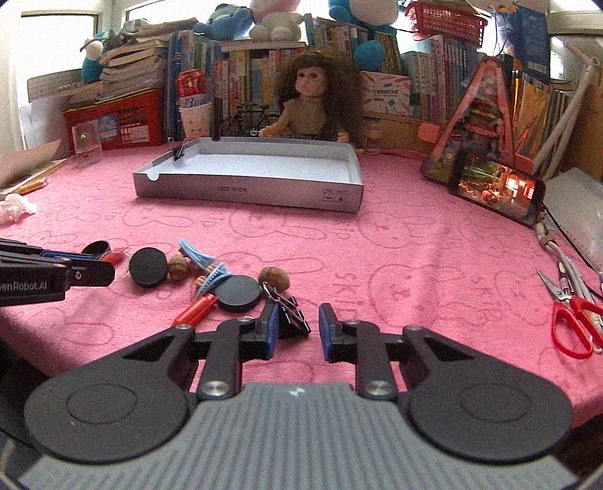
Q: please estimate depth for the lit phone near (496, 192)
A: 0.363m
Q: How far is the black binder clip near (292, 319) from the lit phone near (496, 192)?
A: 0.395m
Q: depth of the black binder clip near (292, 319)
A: 0.166m
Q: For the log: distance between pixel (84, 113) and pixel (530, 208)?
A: 1.081m
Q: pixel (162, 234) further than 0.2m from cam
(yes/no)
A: yes
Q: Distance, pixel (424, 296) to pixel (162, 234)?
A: 0.255m
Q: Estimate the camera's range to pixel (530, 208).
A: 0.326m
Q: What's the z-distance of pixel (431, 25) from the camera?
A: 0.481m
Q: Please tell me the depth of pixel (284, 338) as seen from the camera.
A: 0.172m
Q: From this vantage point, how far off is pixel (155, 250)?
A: 0.210m
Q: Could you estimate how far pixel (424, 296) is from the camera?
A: 0.208m
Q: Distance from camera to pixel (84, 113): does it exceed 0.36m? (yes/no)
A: yes
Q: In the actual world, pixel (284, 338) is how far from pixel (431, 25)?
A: 0.749m
